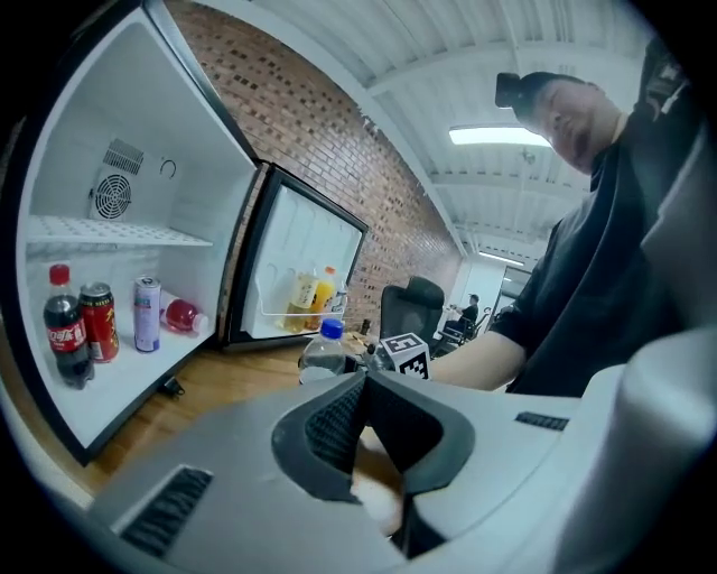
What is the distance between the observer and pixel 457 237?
3819 mm

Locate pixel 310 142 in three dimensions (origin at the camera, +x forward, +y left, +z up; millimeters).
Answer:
(1012, 370, 1039)

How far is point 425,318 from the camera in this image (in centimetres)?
112.3

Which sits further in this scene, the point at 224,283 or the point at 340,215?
the point at 340,215

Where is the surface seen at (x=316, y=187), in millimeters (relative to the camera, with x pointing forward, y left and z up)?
(1183, 343, 738)

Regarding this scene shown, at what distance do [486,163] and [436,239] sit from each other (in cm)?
160.1

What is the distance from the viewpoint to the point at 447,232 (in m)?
3.40

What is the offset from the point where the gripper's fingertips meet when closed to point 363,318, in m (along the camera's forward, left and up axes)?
(2.064, -0.026, -0.412)

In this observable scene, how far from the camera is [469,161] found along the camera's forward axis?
177.8 centimetres

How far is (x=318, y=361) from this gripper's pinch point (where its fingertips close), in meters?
0.14

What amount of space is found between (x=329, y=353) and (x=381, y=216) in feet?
5.92

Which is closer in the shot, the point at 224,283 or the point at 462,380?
the point at 462,380

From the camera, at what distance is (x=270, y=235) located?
0.38 meters

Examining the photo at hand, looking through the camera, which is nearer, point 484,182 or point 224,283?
point 224,283

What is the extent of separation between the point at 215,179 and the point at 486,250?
18.800 feet

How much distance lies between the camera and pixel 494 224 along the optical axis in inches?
118.31

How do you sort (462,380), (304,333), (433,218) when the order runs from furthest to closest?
(433,218)
(304,333)
(462,380)

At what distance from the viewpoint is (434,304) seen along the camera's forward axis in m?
1.10

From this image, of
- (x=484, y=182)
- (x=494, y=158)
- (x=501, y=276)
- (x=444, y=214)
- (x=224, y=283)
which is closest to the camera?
(x=224, y=283)

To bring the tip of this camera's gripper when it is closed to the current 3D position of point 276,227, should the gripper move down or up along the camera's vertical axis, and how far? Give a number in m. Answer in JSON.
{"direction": "up", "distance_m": 0.194}

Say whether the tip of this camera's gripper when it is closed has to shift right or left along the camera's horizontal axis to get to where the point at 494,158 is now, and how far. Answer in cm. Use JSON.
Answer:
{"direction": "right", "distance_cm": 168.0}

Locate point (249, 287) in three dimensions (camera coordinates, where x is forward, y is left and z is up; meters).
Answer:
(0.376, 0.277, -0.011)

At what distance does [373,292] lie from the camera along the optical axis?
2139mm

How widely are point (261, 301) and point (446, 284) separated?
4997 millimetres

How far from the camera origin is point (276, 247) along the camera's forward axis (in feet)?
1.32

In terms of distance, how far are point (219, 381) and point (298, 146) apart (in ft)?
4.53

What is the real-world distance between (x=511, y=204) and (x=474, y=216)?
974mm
